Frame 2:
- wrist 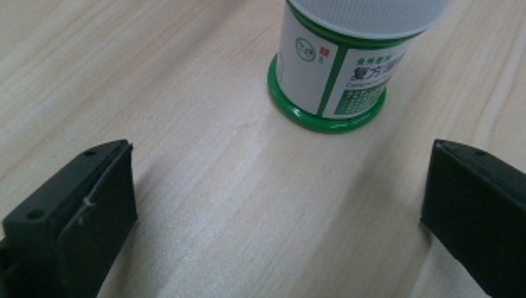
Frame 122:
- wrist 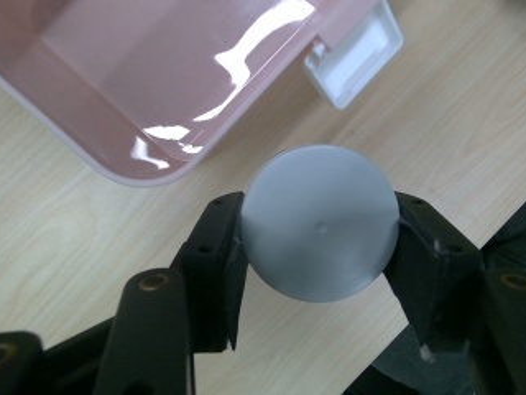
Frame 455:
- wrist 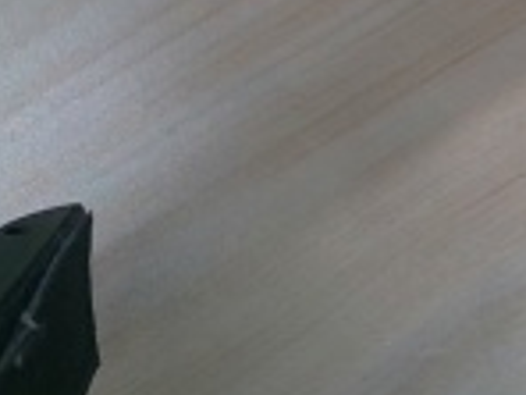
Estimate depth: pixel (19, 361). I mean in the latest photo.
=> 2.9 inches
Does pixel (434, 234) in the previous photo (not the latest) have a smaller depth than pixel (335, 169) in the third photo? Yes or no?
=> yes
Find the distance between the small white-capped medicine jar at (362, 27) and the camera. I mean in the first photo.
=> 3.0 inches
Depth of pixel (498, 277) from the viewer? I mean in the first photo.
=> 2.9 inches
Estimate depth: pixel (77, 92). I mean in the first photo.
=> 4.6 inches
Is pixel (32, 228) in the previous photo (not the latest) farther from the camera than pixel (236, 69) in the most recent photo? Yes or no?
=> yes
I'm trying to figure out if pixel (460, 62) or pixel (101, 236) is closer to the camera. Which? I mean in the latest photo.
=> pixel (101, 236)
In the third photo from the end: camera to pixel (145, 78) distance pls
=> 4.8 inches
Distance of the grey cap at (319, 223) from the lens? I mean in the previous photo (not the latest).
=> 3.3 inches
